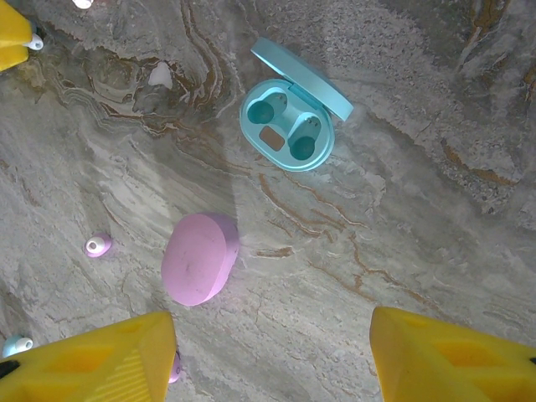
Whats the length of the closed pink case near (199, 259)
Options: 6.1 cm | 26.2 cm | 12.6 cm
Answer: 6.1 cm
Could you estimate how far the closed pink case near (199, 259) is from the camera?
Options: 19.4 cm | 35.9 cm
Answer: 19.4 cm
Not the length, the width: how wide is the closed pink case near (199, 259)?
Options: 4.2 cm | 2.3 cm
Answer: 4.2 cm
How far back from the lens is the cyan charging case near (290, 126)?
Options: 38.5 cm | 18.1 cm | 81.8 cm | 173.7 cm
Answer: 18.1 cm
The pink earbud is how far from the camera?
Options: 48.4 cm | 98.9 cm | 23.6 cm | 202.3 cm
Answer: 23.6 cm
